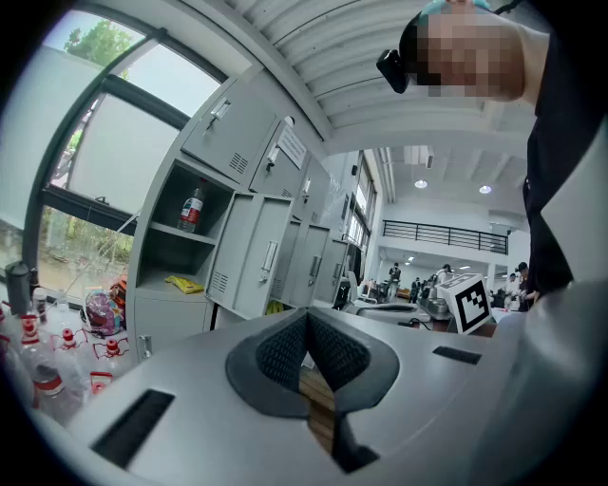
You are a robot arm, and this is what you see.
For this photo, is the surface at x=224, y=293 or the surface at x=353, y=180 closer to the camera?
The surface at x=224, y=293.
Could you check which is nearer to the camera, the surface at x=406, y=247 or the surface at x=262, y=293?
The surface at x=262, y=293.
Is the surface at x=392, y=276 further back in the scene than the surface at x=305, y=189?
Yep.
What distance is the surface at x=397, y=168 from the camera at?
475 centimeters.
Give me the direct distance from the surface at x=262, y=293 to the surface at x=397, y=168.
653 centimeters.
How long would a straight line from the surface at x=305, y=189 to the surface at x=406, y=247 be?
639 centimeters.
